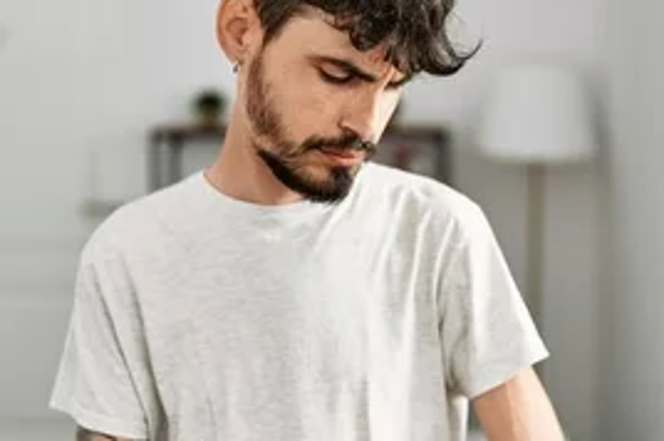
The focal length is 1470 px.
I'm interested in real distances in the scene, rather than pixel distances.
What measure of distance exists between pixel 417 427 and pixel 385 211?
0.17 metres

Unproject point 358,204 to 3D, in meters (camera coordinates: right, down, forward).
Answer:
(0.02, -0.01, 1.13)

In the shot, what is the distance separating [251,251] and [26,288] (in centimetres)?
473

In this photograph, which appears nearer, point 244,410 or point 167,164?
point 244,410

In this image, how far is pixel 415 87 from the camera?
17.9 ft

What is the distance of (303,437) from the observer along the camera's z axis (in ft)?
3.60

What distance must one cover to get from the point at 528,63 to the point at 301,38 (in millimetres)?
4429

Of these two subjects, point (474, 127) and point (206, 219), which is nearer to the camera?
point (206, 219)

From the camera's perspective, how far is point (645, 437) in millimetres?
4327

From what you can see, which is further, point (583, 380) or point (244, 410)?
point (583, 380)

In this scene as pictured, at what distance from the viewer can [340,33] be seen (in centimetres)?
102

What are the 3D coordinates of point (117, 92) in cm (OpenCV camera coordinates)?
(-80, -48, 563)

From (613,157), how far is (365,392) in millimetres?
4062

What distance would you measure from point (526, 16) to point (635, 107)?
101cm

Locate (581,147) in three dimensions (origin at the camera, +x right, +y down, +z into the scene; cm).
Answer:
(84, -25, 497)

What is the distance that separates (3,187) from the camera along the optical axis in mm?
5694

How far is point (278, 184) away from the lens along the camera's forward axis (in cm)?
111

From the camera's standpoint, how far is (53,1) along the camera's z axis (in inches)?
222

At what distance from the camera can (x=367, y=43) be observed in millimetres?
1013

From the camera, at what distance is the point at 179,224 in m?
1.13

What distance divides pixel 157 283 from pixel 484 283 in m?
0.25
